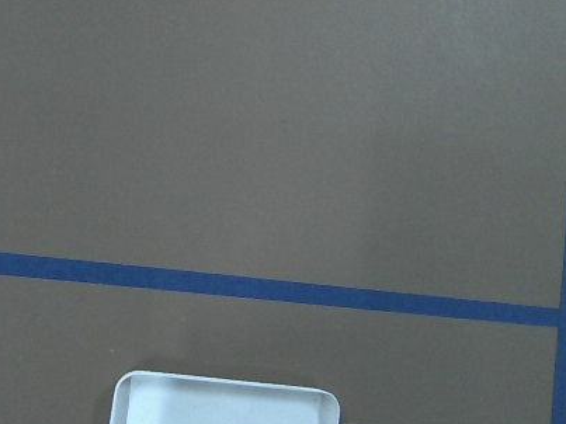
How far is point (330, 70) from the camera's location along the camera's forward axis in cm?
33.0

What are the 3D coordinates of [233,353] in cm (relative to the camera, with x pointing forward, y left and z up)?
(30.4, 2.3, -6.7)

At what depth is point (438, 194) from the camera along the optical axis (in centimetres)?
33.9

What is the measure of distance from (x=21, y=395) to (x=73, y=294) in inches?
1.97

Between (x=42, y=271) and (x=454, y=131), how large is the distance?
0.703 feet

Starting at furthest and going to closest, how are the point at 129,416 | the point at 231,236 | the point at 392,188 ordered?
the point at 392,188 → the point at 231,236 → the point at 129,416

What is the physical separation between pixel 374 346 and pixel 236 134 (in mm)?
123

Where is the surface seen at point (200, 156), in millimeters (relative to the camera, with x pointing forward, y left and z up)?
(309, 39, 26)

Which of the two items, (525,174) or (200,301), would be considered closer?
(200,301)

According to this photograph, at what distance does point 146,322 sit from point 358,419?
0.375ft

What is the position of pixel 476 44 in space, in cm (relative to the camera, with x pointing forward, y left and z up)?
(35.3, -9.9, 8.6)

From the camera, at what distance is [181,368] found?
0.297 m

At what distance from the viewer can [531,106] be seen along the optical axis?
1.174ft

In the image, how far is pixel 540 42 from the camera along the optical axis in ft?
1.191

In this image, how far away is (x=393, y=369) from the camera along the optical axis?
324 millimetres

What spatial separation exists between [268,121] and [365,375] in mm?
133

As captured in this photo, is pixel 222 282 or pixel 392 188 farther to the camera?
pixel 392 188

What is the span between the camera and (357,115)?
1.089ft

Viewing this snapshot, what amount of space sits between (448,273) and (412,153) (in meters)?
0.063

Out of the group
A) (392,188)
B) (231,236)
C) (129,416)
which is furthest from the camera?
(392,188)

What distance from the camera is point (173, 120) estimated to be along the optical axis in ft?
1.008

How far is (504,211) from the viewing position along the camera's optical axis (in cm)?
34.8

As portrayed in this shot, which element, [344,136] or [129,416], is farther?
[344,136]
